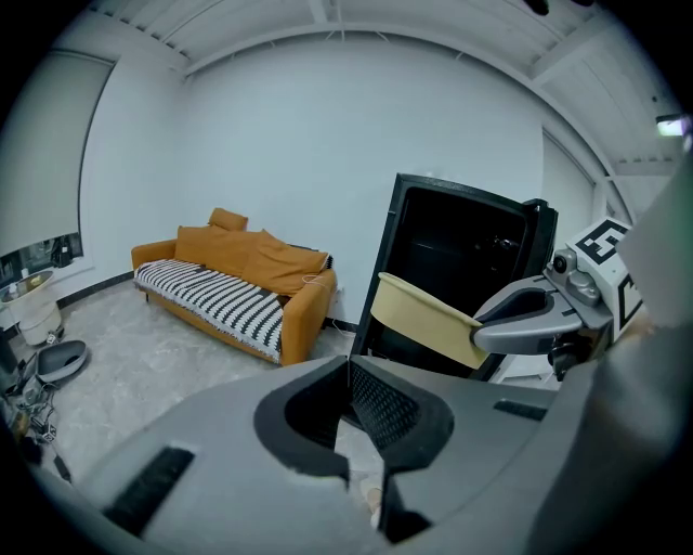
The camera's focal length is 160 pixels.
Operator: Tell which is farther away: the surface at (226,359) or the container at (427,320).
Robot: the surface at (226,359)
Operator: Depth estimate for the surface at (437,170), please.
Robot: 86 centimetres
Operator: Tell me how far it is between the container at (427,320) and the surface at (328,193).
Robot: 109 centimetres
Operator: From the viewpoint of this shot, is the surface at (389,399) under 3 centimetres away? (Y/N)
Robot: N
